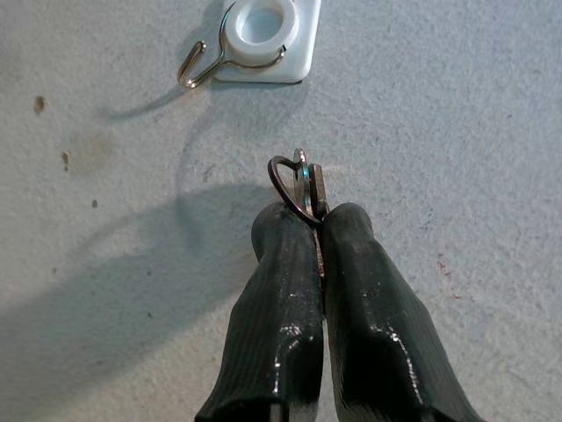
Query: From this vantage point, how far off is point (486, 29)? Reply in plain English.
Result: Its depth is about 13.1 centimeters.
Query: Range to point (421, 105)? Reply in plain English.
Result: 13.1 centimeters.
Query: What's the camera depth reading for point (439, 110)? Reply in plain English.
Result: 12.9 centimeters or so.
